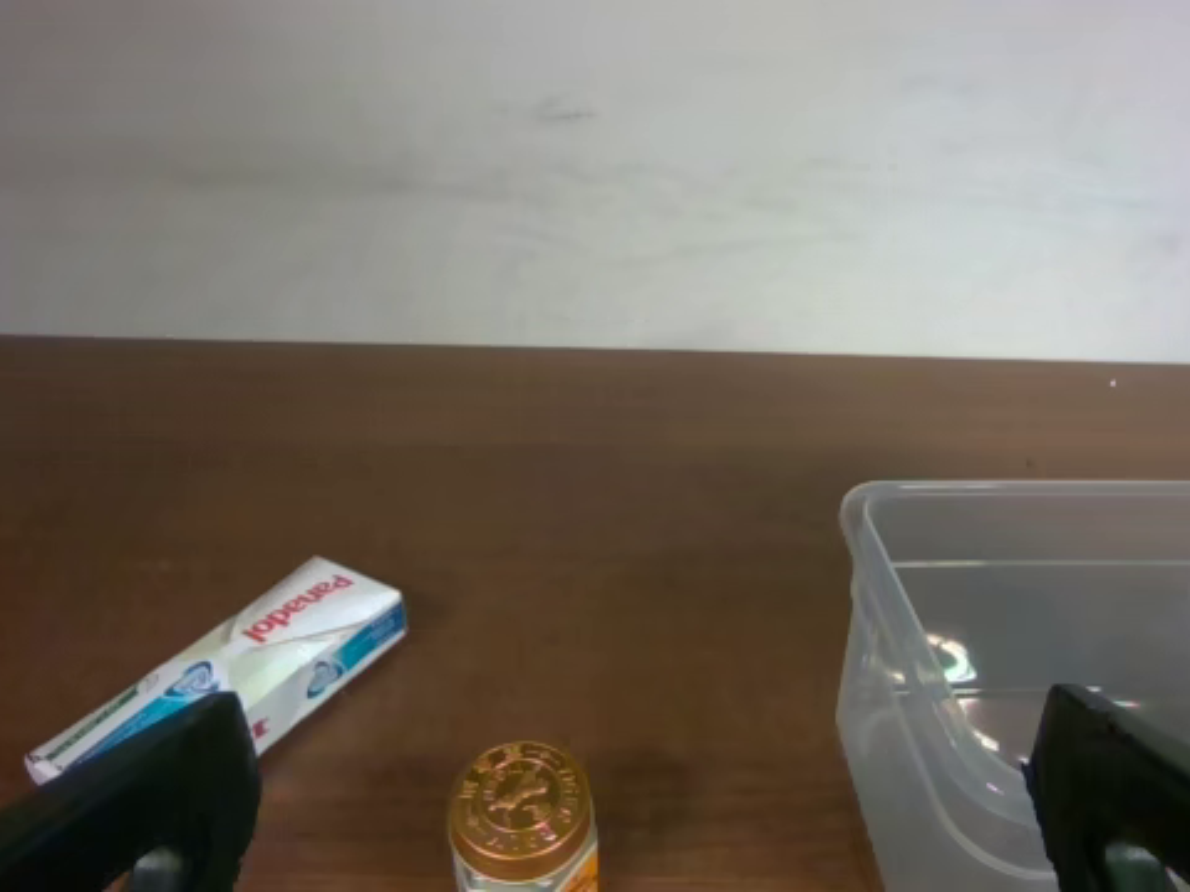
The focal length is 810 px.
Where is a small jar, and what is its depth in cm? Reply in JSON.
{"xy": [519, 816], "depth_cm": 22.0}
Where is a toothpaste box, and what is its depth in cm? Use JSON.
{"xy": [316, 630], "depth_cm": 31.1}
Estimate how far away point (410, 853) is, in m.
0.26
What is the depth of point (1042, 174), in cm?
59.1
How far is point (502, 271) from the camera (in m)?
0.62
